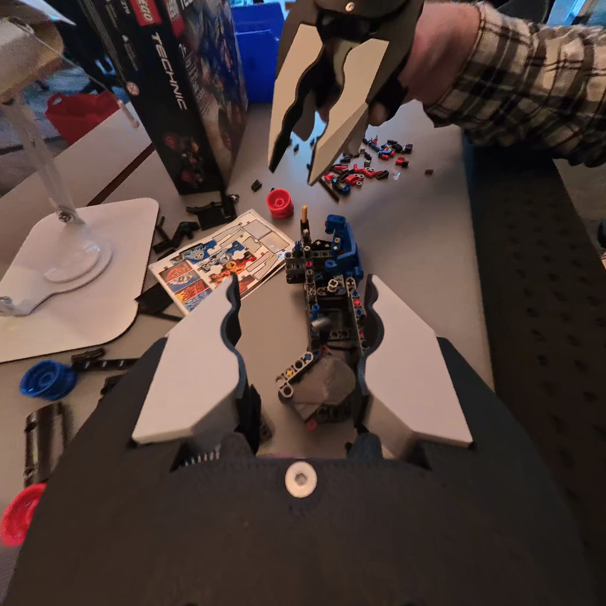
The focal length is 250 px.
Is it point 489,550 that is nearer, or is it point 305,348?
point 489,550

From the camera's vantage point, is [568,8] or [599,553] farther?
[568,8]

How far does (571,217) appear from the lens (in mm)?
264

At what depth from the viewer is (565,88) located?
25.0 cm

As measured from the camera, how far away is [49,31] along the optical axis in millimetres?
239

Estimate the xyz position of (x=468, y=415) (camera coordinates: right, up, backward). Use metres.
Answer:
(0.042, -0.029, -0.064)

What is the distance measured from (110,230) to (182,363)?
34.5 cm

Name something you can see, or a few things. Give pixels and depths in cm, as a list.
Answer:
- matte grey table [426, 229]: 29.8 cm

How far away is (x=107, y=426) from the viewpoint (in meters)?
0.06

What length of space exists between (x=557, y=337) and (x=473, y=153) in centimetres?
27.6

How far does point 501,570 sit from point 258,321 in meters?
0.22

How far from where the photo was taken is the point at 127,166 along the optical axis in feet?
1.38

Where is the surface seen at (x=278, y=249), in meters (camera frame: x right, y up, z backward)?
(-0.028, 0.063, -0.295)

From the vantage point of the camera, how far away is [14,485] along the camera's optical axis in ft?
0.61

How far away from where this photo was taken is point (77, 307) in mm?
267

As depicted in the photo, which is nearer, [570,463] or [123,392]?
[123,392]

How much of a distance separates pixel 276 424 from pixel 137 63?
1.181 ft

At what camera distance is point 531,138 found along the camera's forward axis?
299 millimetres
